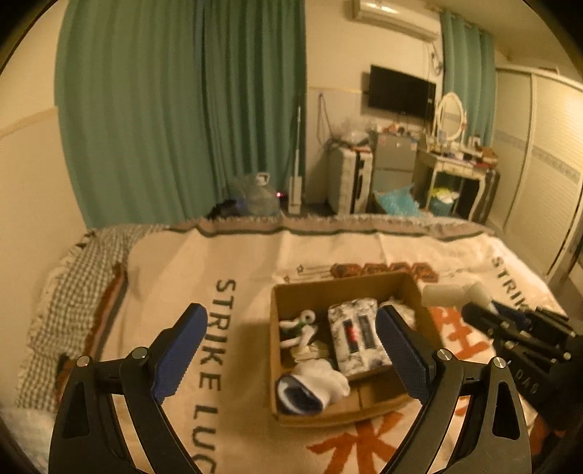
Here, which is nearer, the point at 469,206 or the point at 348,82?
the point at 348,82

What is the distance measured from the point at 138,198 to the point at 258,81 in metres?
1.448

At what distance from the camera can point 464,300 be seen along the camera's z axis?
13.3cm

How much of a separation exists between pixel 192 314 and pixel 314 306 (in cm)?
26.2

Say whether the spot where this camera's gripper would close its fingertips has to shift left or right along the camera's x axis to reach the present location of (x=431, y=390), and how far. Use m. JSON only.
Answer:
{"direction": "right", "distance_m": 0.051}

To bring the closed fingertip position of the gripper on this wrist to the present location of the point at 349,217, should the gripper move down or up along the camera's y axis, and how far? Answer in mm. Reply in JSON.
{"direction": "up", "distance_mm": 111}

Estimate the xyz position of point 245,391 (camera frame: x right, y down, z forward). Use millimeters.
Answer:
(-65, 217, 279)

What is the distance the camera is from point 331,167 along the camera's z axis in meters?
1.876

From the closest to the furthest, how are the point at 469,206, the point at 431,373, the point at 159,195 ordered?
the point at 431,373 → the point at 159,195 → the point at 469,206

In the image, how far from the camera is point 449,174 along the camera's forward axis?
6.012 ft

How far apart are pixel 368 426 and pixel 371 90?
215.4 centimetres

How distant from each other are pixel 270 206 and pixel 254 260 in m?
1.225

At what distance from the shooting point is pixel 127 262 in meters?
0.456

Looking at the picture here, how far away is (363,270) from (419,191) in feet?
6.122

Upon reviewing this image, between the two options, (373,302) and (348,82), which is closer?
(373,302)

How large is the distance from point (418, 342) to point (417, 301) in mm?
251

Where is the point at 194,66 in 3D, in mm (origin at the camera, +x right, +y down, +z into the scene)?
(-772, -1453, 1274)

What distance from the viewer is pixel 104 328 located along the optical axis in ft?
1.080

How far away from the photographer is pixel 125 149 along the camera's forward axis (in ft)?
2.514

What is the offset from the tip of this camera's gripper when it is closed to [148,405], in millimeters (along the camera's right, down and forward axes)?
(-43, 15, -85)

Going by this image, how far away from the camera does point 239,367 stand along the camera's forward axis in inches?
12.11

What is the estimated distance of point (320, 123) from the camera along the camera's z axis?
5.855 feet

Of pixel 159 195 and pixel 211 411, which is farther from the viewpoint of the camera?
pixel 159 195

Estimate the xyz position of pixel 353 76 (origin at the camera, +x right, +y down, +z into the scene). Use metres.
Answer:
(0.567, -1.480, 1.508)

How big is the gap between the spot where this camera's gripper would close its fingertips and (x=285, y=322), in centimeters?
22.9

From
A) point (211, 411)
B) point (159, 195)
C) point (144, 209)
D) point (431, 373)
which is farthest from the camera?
point (159, 195)

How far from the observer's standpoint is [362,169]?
1612 mm
